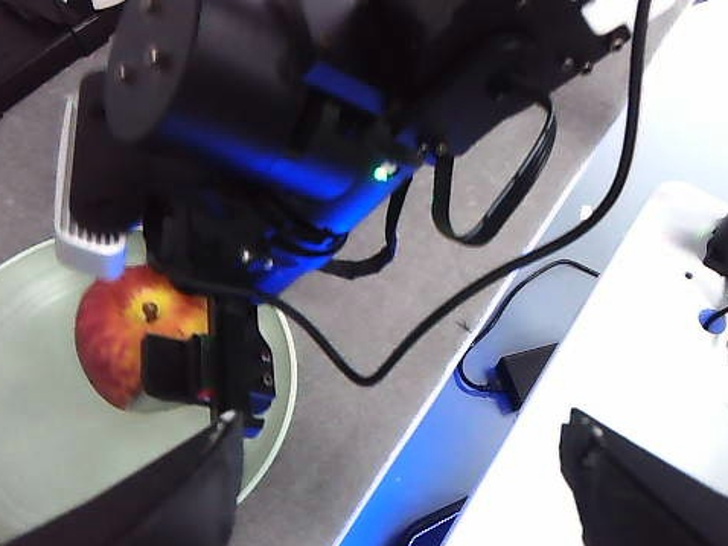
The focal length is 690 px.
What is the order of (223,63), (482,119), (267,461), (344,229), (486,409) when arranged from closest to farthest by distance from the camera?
(223,63) < (482,119) < (344,229) < (267,461) < (486,409)

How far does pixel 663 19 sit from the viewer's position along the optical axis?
0.635 meters

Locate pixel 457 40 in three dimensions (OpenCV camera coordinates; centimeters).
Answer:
(2.8, -6.9, 20.6)

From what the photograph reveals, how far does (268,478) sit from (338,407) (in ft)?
0.190

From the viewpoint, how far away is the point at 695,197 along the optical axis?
20.61 inches

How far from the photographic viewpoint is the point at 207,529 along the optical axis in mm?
111

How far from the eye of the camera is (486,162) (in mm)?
530

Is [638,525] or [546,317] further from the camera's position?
[546,317]

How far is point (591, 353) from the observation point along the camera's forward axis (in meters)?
0.452

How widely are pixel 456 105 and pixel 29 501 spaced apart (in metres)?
0.314

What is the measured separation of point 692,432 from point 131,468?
0.343 meters

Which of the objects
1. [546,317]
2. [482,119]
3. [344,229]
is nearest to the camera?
[482,119]

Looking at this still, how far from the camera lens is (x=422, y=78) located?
0.215 metres

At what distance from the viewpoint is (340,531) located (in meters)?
0.388

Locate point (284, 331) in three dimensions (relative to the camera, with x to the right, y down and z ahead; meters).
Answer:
(-0.049, 0.036, 0.426)

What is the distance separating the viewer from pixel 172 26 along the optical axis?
0.642 ft

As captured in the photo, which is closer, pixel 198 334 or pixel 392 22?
pixel 392 22

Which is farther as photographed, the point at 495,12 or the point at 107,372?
the point at 107,372

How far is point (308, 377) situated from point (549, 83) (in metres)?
0.258

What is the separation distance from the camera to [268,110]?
0.206 meters

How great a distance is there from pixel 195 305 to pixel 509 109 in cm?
18.5

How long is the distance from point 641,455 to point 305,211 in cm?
16.2

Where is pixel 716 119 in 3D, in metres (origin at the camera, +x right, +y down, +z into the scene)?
(0.763, -0.332, 1.474)
